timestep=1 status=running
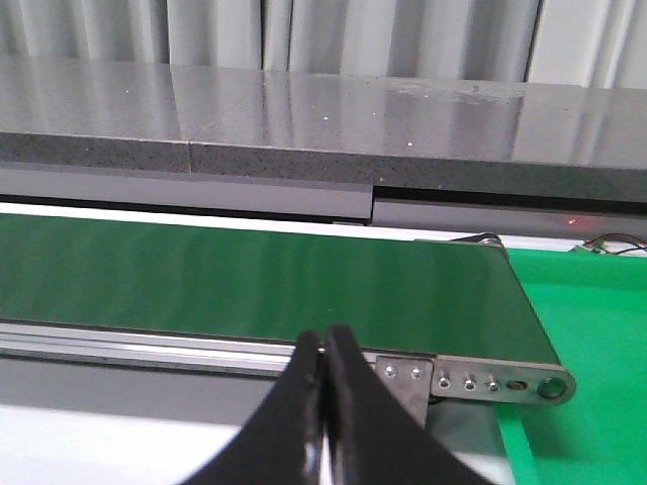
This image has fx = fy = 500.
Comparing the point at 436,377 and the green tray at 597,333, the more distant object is the green tray at 597,333.
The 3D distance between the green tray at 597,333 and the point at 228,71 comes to 912 mm.
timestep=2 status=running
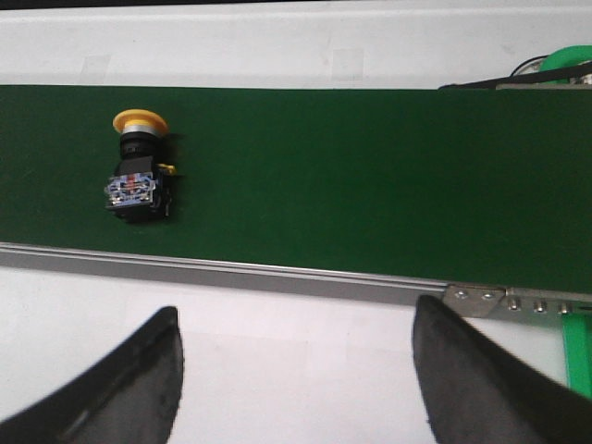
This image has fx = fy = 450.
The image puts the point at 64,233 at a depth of 344 mm.
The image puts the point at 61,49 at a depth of 530 mm.
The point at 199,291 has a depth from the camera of 385 mm.
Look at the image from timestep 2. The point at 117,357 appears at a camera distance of 87 mm.
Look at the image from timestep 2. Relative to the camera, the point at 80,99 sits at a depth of 398 mm.
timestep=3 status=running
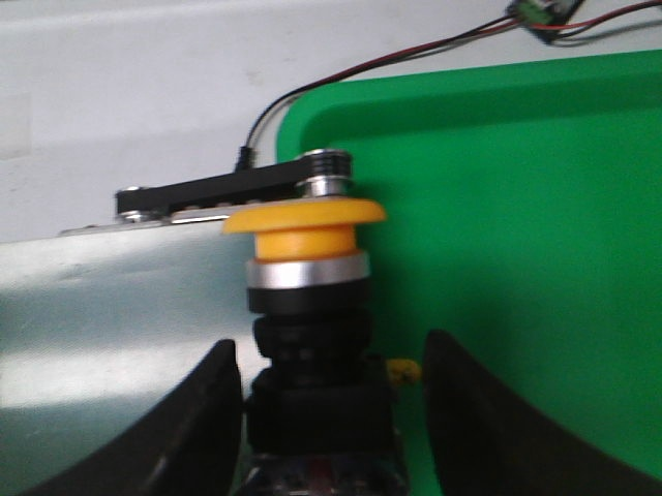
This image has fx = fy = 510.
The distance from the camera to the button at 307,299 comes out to 105 mm.
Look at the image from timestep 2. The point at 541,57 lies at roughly 423 mm from the camera.
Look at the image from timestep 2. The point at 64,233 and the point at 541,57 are 437 mm apart.
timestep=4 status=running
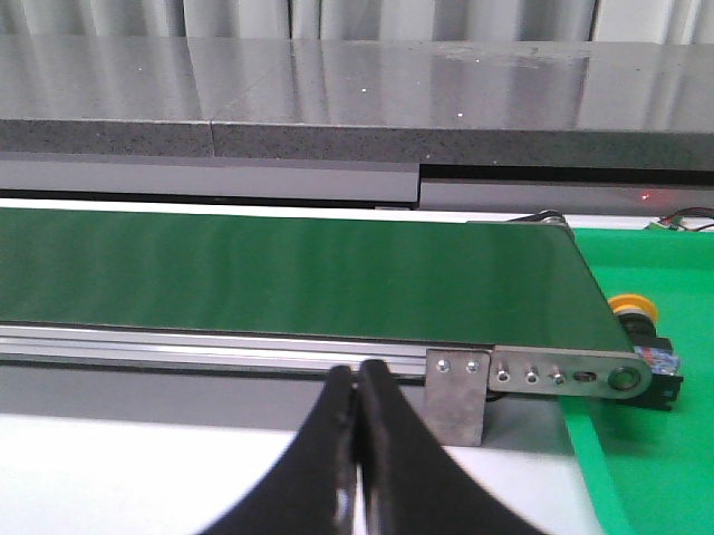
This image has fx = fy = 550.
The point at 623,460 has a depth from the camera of 311 mm.
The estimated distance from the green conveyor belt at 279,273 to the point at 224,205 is 301 mm.
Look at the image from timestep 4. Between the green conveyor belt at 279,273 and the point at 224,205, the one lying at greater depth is the point at 224,205.
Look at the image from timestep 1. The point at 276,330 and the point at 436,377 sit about 101 mm from each other.
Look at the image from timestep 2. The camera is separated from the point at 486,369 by 79 mm.
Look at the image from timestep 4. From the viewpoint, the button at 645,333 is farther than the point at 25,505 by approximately 76 mm.
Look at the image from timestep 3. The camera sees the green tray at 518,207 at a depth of 297 mm.
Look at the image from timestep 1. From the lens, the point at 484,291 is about 364 mm away.
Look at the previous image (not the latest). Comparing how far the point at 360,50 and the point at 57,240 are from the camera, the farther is the point at 360,50.
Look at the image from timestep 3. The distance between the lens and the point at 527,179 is 300 mm.
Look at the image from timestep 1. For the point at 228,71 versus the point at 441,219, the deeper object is the point at 228,71.
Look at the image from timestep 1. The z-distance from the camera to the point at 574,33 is 1072 mm.
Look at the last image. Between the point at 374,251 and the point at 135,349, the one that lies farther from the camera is the point at 374,251.
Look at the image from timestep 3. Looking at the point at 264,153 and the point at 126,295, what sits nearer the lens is the point at 126,295.
